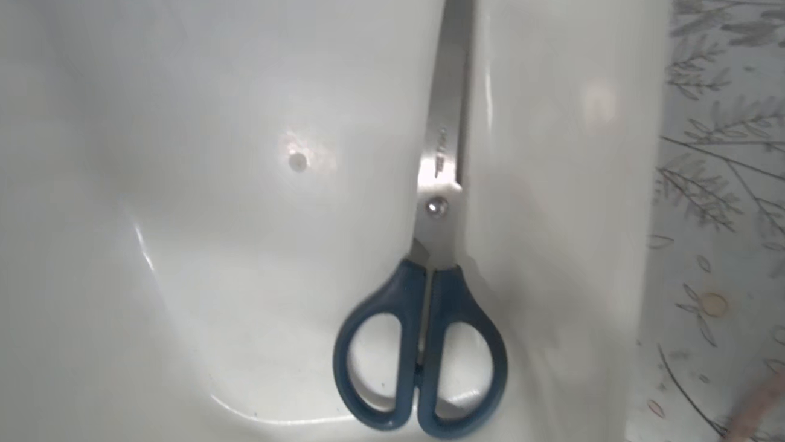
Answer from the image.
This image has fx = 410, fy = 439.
Looking through the camera, the blue-handled scissors located at (439, 306) are about 14.9 centimeters away.
The real-world width of the dark blue handle located at (398, 299) is close to 3.1 centimeters.
Measured in 3D, the distance from the dark blue handle located at (398, 299) to the blue-handled scissors located at (439, 306) is 1.5 centimeters.
Measured end to end, the dark blue handle located at (398, 299) is approximately 5.1 centimeters.
